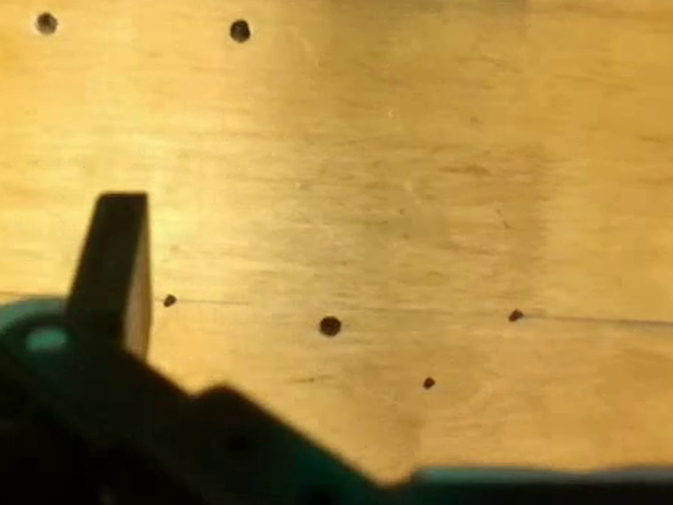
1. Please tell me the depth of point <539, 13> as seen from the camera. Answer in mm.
444 mm
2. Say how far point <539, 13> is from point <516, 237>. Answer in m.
0.095 m
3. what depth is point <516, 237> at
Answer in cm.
46.9 cm
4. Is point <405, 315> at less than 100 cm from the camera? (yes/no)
yes
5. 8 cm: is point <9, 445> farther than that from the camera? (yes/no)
yes
